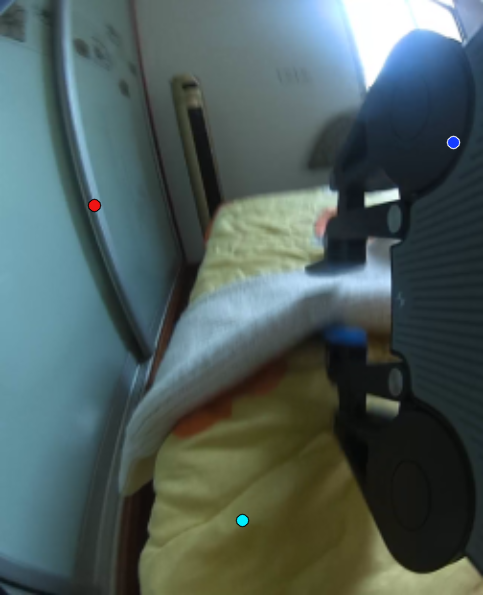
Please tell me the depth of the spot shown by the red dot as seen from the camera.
roughly 22.8 in
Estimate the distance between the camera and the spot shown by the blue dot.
roughly 1.4 in
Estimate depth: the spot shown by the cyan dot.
roughly 3.1 in
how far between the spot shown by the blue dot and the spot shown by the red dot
roughly 28.0 in
